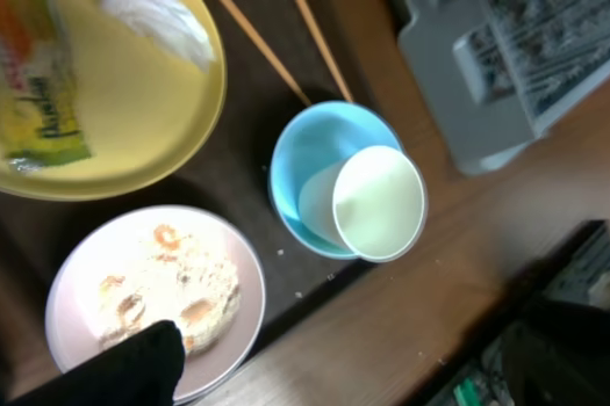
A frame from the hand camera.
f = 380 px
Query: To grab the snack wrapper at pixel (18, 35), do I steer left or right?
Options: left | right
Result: left
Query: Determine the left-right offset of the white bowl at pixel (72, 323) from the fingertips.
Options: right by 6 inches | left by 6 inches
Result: left by 6 inches
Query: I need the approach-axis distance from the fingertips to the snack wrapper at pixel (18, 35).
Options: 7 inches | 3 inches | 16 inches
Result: 7 inches
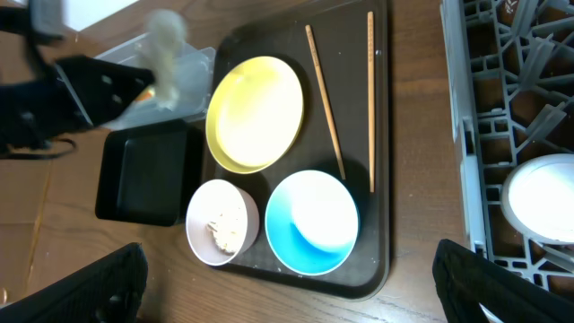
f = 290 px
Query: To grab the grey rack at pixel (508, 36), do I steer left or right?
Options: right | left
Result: right
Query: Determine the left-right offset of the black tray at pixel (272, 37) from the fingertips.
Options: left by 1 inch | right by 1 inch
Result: left by 1 inch
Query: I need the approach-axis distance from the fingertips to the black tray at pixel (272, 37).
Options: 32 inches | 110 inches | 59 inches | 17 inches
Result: 17 inches
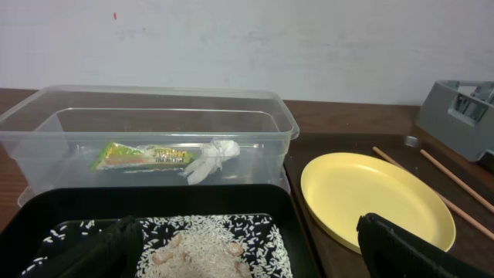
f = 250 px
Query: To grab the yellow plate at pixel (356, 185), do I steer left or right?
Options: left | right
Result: right
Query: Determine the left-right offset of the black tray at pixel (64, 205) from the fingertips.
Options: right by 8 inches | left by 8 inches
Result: left by 8 inches
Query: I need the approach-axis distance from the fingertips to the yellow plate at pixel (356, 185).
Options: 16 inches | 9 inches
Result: 9 inches
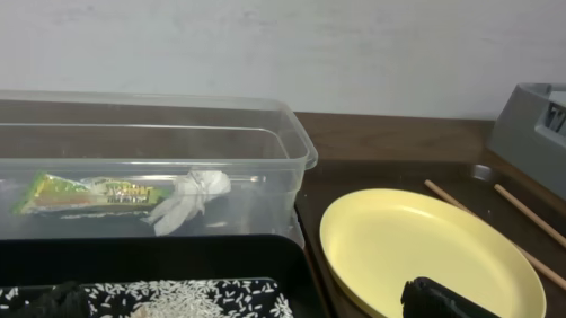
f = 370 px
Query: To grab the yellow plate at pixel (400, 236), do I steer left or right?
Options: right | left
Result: right
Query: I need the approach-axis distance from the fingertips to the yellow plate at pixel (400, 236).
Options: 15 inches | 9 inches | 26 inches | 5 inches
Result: 9 inches
